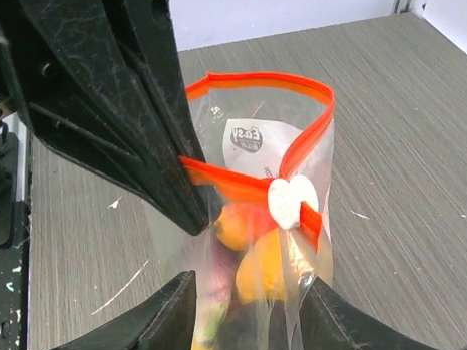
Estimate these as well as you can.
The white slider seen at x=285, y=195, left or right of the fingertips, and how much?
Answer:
0.012 meters right
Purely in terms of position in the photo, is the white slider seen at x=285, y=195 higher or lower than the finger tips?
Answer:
higher
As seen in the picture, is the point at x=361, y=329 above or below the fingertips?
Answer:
below
